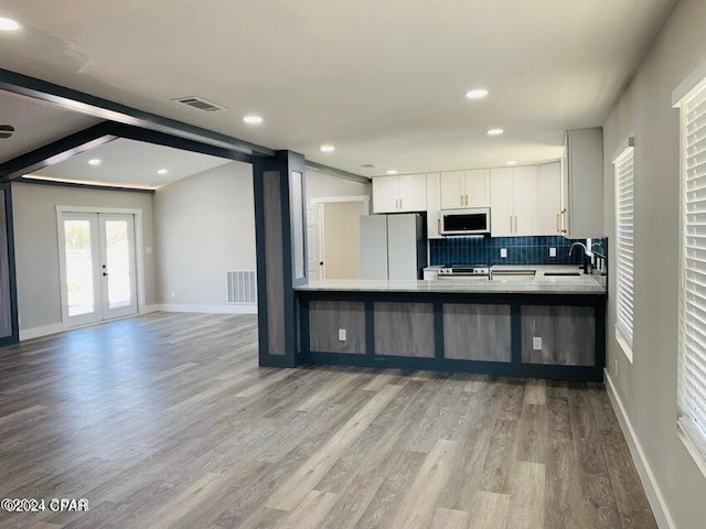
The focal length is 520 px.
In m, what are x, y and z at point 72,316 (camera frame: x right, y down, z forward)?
(-4.68, 0.87, 8.62)

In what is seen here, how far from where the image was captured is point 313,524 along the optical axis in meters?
2.49

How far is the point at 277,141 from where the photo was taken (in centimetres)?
495

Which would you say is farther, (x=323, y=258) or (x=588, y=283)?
(x=323, y=258)

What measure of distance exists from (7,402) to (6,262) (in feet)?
11.1

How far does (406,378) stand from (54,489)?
3.03 metres

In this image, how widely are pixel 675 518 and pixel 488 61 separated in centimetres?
236

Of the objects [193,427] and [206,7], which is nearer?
[206,7]

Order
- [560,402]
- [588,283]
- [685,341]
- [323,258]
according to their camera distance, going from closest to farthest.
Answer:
[685,341] < [560,402] < [588,283] < [323,258]

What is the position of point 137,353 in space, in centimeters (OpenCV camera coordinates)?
(-273, 112, 654)

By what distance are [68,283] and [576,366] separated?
25.7 feet

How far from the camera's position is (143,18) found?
2193 mm

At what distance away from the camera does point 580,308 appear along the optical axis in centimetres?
468

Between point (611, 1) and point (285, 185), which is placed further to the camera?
point (285, 185)

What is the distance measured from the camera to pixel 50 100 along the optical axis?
3074 mm

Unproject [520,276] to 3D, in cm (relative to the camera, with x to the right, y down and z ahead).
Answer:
(219, 15, 679)

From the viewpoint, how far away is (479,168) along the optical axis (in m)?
7.13

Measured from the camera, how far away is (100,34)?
7.70 feet

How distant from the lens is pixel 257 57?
8.86 feet

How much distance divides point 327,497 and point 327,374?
2.52 m

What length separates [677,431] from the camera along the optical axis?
2.10 meters

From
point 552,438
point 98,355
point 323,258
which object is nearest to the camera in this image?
point 552,438

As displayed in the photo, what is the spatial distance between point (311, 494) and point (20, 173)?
20.5ft
